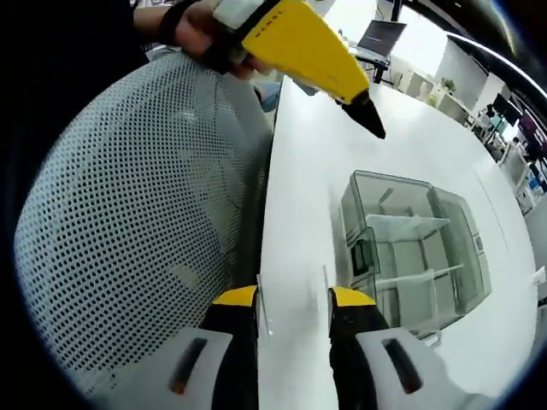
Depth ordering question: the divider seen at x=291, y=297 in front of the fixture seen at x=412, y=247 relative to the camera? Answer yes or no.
Yes.
